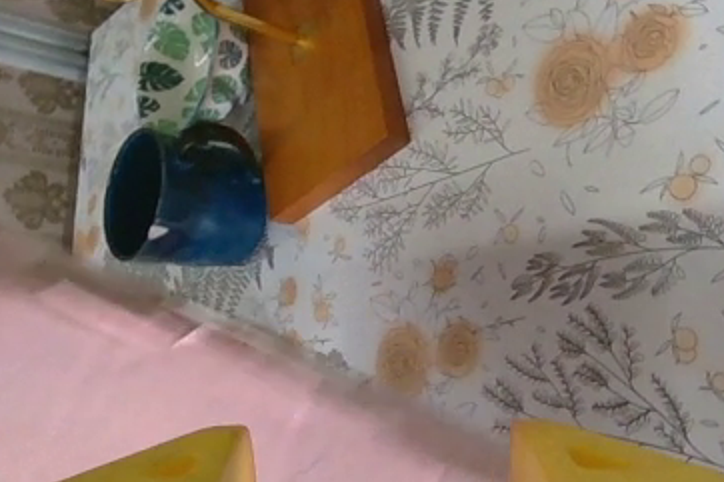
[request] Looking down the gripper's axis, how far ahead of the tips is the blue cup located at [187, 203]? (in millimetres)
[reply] 367mm
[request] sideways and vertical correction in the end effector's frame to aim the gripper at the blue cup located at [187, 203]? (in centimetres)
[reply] left: 11.5cm, down: 16.1cm
